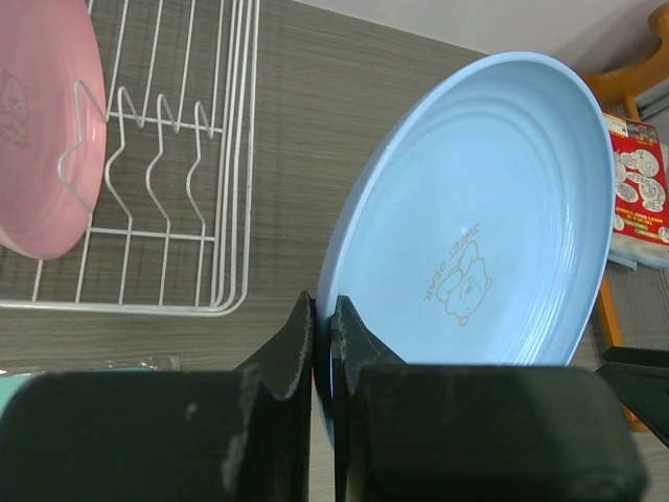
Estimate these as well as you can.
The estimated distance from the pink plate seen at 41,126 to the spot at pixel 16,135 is 1.1 in.
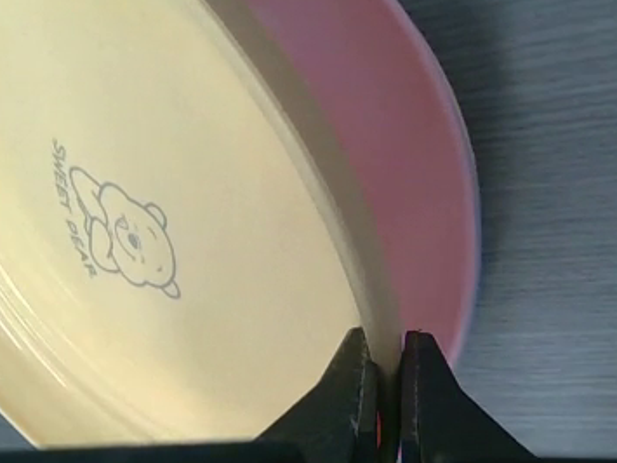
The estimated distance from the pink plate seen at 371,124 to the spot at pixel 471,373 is 4.0 in.
